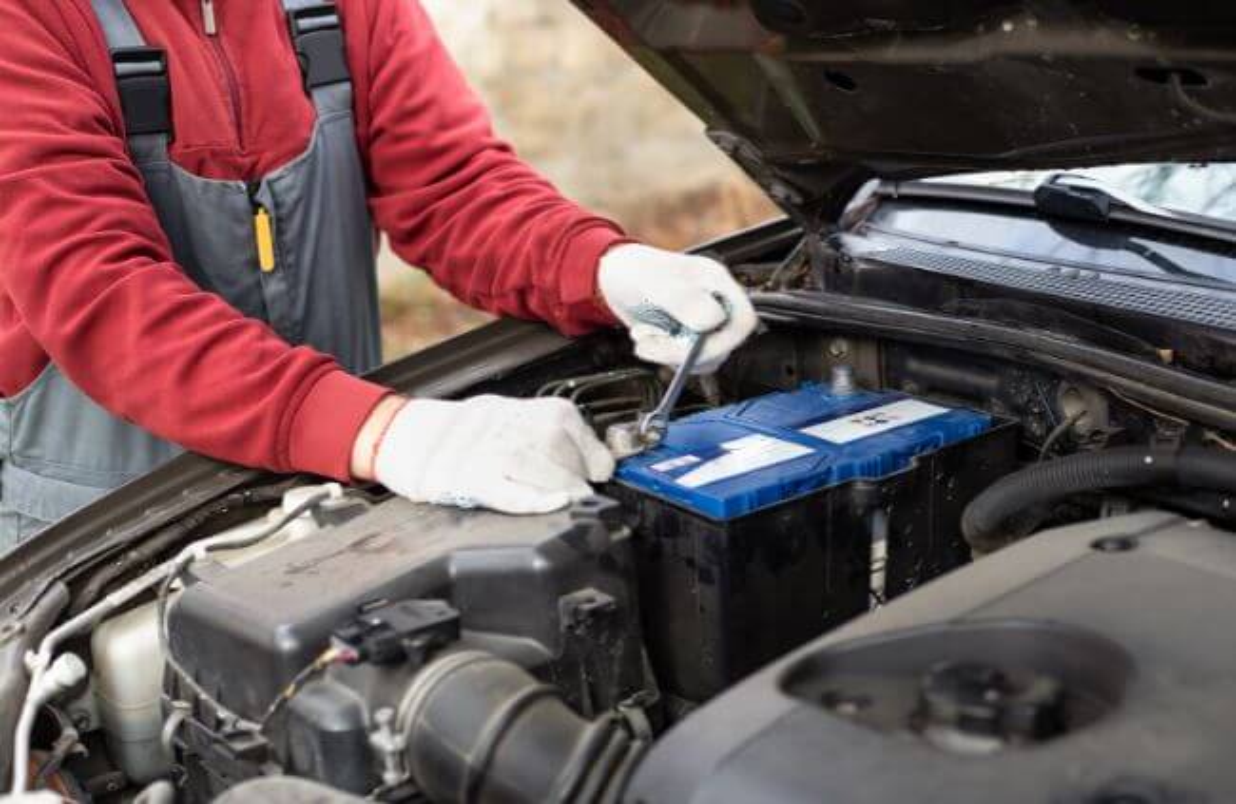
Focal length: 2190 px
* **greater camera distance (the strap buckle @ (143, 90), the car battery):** The strap buckle.
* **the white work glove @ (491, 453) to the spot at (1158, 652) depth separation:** 1 foot.
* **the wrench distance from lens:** 5 feet.
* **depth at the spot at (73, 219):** 5 feet.
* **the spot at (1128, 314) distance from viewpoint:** 5 feet.
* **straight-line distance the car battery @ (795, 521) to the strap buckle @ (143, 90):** 2 feet.
